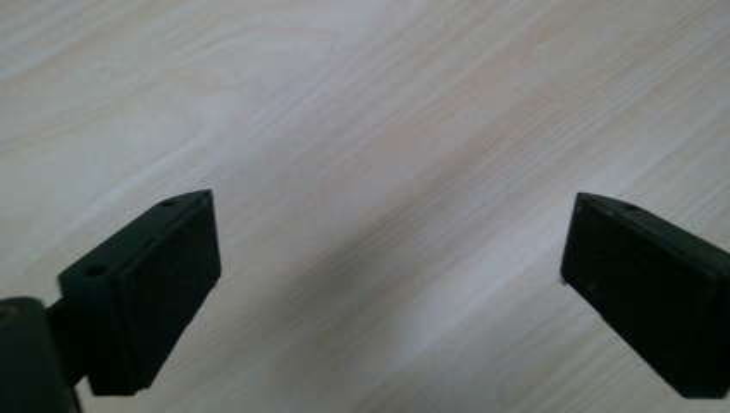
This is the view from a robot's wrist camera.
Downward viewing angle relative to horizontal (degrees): 82
